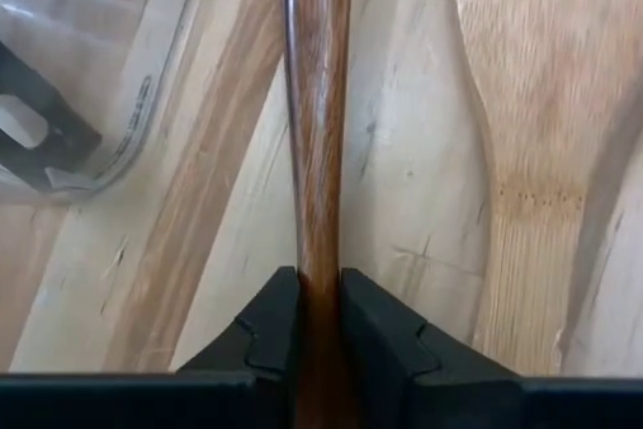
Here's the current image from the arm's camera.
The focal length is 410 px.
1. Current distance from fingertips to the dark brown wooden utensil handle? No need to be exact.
6 centimetres
